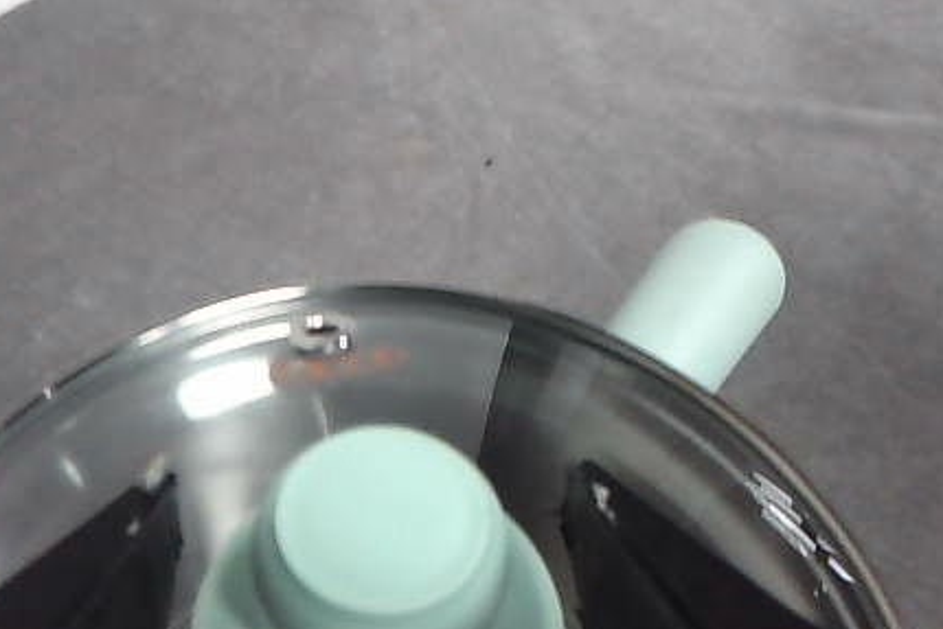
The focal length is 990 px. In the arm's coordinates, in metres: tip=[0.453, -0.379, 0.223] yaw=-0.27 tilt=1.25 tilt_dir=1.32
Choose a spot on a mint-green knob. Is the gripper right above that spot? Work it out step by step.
Mint-green knob: pixel (380, 557)
Going straight down, the gripper lands at: (382, 498)
Error right in the image ≈ 0.000 m
Error up in the image ≈ -0.010 m
Image right, in the arm's axes = (cos(yaw), sin(yaw)) = (cos(-0.27), sin(-0.27)) = (0.964, -0.267)
Image up, in the arm's axes = (-sin(yaw), cos(yaw)) = (0.267, 0.964)
Move = error right × image right + error up × image up = 0.000 × (0.964, -0.267) + (-0.010) × (0.267, 0.964) = (-0.003, -0.010) m
New position = tip + move = (0.453, -0.379) + (-0.003, -0.010) = (0.450, -0.389) m
Distance to move = √((-0.003)² + (-0.010)²) = 0.010 m
Lined up (within 0.02 m)? 0.010 < 0.02, so yes
